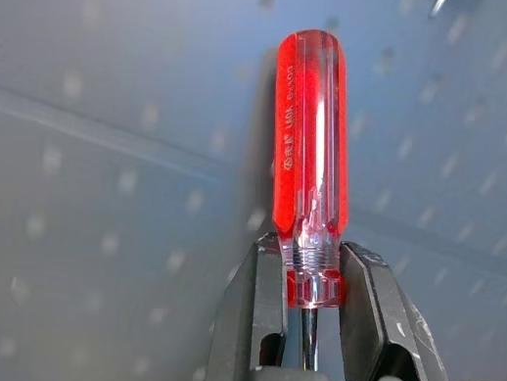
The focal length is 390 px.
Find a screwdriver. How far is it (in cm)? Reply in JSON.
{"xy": [310, 162], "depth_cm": 11.6}
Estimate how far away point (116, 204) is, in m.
0.14
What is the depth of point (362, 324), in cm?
9.4
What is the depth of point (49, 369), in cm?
15.2
